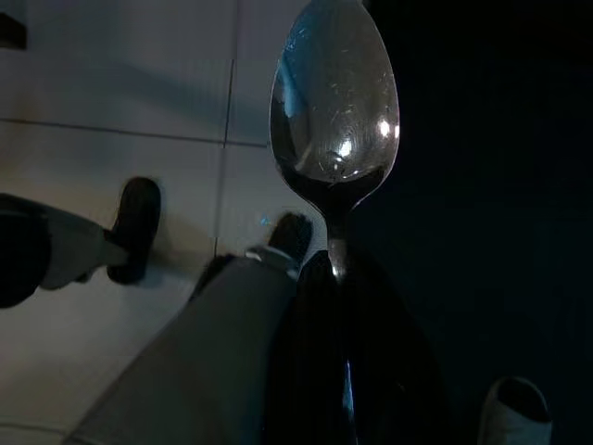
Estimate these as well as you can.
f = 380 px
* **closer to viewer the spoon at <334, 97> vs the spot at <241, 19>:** spoon at <334, 97>
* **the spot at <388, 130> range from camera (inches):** 4.4
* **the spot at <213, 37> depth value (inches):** 25.9
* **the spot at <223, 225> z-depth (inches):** 26.6
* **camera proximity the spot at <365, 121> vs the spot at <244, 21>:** spot at <365, 121>
